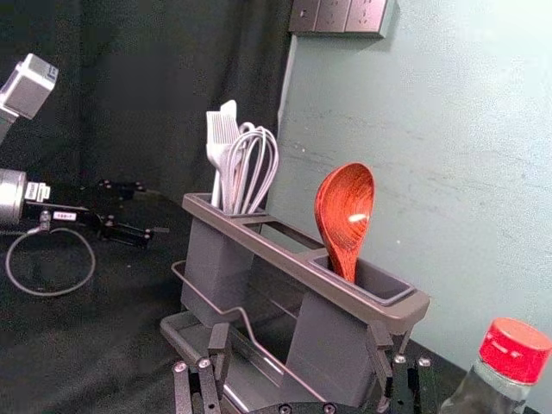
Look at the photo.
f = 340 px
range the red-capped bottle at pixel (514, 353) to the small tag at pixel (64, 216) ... 40.7 cm
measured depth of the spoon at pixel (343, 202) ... 26.0 cm
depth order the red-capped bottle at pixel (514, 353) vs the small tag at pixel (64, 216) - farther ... The small tag
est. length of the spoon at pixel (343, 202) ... 7.6 cm
